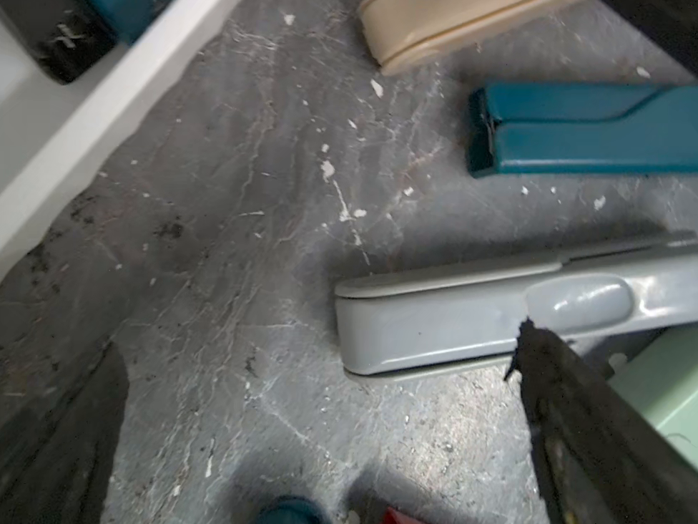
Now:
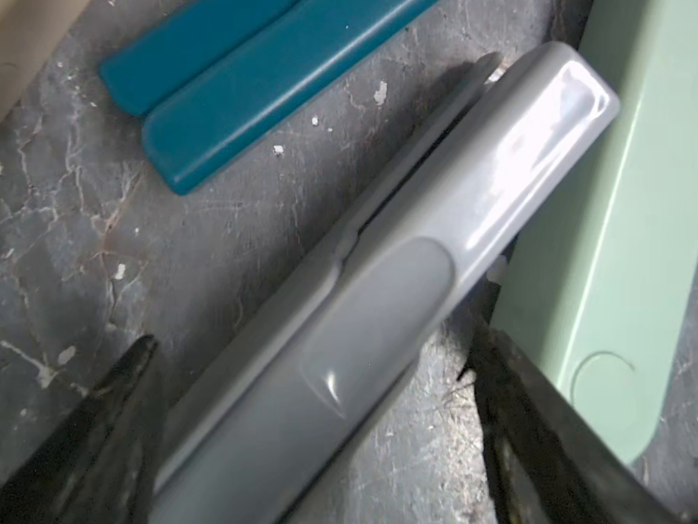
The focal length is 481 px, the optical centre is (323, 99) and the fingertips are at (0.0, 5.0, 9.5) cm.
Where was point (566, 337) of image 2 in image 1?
[661, 417]
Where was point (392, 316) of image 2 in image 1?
[584, 309]
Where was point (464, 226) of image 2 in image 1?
[648, 297]
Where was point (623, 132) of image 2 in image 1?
out of view
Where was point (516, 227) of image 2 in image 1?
[677, 320]
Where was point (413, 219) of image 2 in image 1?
[623, 269]
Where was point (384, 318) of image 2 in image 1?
[579, 307]
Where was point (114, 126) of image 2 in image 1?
[446, 113]
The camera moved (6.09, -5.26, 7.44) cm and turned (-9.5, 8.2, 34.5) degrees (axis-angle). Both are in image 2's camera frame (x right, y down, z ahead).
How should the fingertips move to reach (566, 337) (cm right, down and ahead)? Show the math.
Match in image 1: (661, 417)
Lens distortion: small
Corrected for the turn = (661, 417) rotated by (9.5, -8.2, -34.5) degrees = (634, 108)
Disparity in y = 108 - 337 = -229 px
Pixels from centre = 108 - 99 = 9 px
Depth = (focal length * move down - pixels from centre * move ahead) / disparity = (481 * (-5.26) - 9 * 7.44) / (-229) = (-2530.06 - 66.96) / (-229) = -2597.02 / (-229) = 11.3 cm
Right of the camera ≈ 5.7 cm
Down from the camera ≈ 5.3 cm
Offset = (right, down, depth) - fingertips = (5.7, 5.3, 11.3) - (0.0, 5.0, 9.5) = (5.7, 0.3, 1.8) cm
Between the fingers? no
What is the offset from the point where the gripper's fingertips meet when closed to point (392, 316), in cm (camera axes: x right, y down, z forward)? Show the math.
Match in image 1: (584, 309)
Lens distortion: small
Corrected for the turn = (584, 309) rotated by (9.5, -8.2, -34.5) degrees = (540, 69)
Disparity in y = 69 - 316 = -247 px
Pixels from centre = 69 - 99 = -30 px
Depth = (focal length * move down - pixels from centre * move ahead) / disparity = (481 * (-5.26) - (-30) * 7.44) / (-247) = (-2530.06 - (-223.2)) / (-247) = -2306.86 / (-247) = 9.3 cm
Right of the camera ≈ 1.3 cm
Down from the camera ≈ 3.9 cm
Offset = (right, down, depth) - fingertips = (1.3, 3.9, 9.3) - (0.0, 5.0, 9.5) = (1.3, -1.1, -0.2) cm
Between the fingers? maybe
